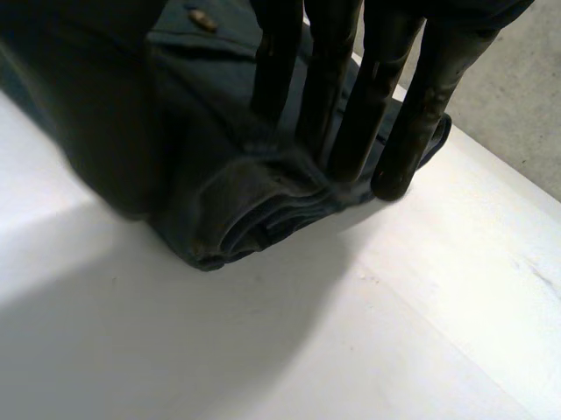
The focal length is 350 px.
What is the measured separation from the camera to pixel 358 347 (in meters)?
0.133

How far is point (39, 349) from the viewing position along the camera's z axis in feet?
0.287

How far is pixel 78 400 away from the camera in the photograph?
84 mm

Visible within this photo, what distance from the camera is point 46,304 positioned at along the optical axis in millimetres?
95

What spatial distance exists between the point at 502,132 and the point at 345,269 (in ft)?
1.856

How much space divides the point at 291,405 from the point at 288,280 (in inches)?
1.90

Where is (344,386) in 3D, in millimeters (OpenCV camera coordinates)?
(23, 62, 118)

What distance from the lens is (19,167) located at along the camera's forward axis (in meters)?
0.120

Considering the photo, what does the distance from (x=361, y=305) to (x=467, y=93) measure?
57.8cm

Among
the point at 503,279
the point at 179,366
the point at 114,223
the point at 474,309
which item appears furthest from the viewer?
the point at 503,279

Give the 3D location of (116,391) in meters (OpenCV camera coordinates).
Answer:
(-0.042, 0.048, 0.088)

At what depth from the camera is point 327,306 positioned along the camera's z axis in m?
0.141

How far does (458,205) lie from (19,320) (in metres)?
0.310

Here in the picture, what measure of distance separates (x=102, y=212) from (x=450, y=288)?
0.181 metres

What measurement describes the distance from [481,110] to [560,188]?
179 millimetres

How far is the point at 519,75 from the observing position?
54.5cm

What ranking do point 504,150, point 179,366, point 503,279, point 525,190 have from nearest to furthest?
1. point 179,366
2. point 503,279
3. point 525,190
4. point 504,150

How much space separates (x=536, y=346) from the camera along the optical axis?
0.636ft

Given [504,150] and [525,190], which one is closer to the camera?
[525,190]

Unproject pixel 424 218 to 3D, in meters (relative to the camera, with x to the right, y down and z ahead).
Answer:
(0.106, 0.008, 0.249)

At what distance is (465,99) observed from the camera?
59.4 centimetres

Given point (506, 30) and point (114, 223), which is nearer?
point (114, 223)

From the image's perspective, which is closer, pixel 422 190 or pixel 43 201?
pixel 43 201
